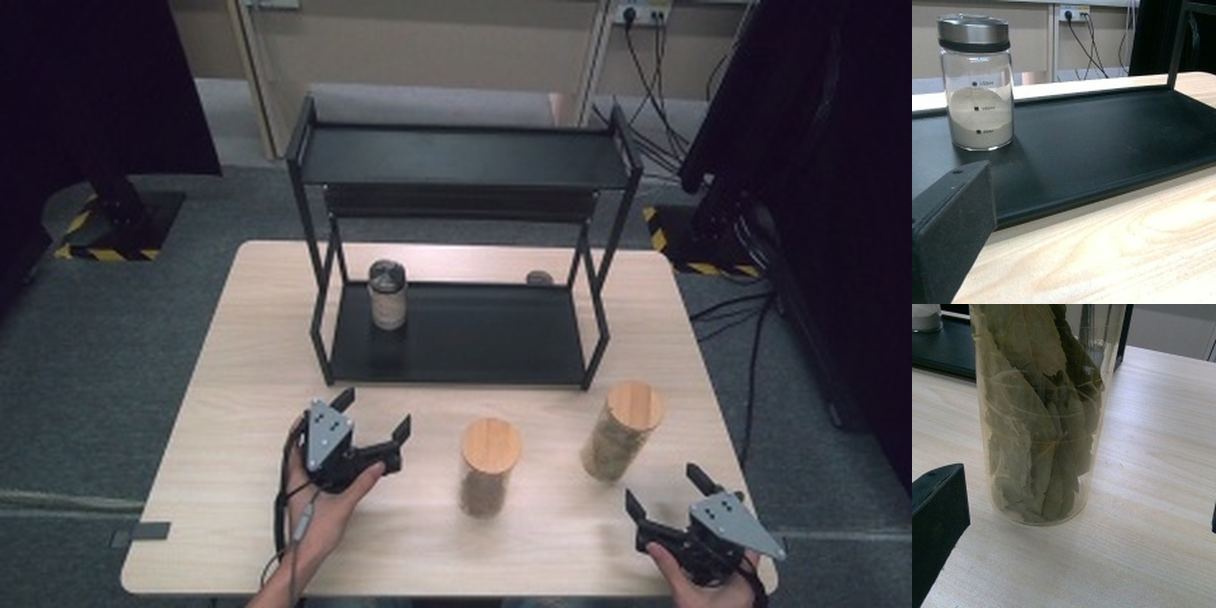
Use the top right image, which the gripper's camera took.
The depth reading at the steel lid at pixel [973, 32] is 22.6 centimeters.
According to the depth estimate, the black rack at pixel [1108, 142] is 30.4 centimeters from the camera.
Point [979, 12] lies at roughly 145.6 centimeters from the camera.
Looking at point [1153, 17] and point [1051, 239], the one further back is point [1153, 17].
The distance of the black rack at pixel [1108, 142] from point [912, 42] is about 141.4 centimeters.
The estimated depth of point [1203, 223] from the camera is 21.2 centimeters.
